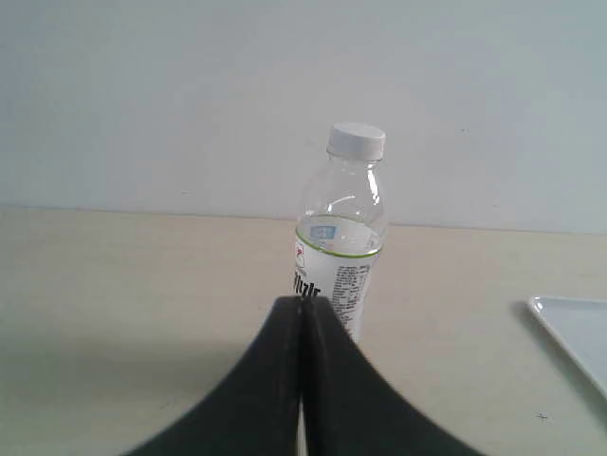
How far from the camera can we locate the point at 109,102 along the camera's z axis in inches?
23.81

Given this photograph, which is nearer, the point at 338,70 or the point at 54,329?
the point at 54,329

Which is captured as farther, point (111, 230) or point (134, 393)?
point (111, 230)

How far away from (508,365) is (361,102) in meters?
0.37

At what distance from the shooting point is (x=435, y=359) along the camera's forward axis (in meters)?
0.45

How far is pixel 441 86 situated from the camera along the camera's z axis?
64.4cm

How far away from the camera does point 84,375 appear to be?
1.247 ft

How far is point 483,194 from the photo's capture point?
0.74 meters

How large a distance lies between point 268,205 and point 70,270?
0.29 m

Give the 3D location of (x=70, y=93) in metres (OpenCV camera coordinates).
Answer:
(-0.291, -0.143, 0.594)

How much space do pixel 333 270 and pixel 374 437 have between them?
0.25 metres

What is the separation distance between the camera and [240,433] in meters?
0.06

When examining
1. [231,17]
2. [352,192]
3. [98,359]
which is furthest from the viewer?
[231,17]

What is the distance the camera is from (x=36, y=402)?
13.78 inches

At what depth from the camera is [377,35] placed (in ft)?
1.96

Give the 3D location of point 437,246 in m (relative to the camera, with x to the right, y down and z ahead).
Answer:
(0.200, 0.058, 0.688)

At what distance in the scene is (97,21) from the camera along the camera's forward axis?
0.56m

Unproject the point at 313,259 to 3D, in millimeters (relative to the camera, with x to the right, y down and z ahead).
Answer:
(8, 36, 316)

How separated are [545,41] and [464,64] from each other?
0.11 metres

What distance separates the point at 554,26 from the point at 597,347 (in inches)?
15.90

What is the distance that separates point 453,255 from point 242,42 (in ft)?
1.34

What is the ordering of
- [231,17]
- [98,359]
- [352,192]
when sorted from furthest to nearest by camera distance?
[231,17] > [98,359] > [352,192]

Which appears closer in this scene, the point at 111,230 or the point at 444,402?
the point at 444,402
